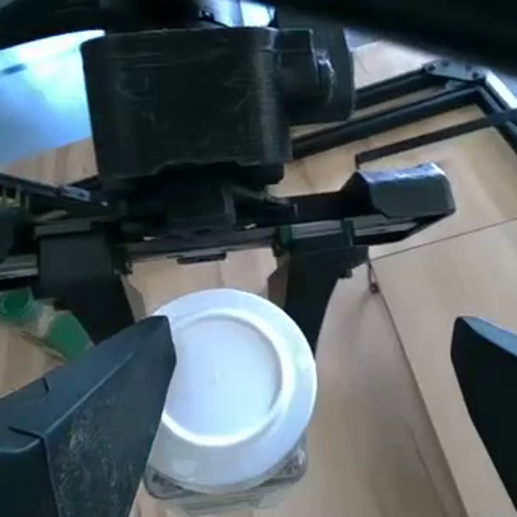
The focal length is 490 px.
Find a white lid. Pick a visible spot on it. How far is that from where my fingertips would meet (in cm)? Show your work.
Where the fingertips would meet: pixel (314, 336), depth ≈ 10.9 cm
White lid: pixel (238, 408), depth ≈ 11.3 cm
Forward = object depth - fingertip depth = 11.3 - 10.9 = 0.4 cm
Right of the fingertips ≈ -1.7 cm
Down from the fingertips ≈ 1.7 cm
Straight-line distance = sqrt(forward^2 + right^2 + down^2) = sqrt(0.4^2 + (-1.7)^2 + 1.7^2) = 2.4 cm
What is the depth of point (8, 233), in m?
0.15
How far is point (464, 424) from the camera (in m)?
0.36
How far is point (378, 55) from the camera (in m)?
0.68
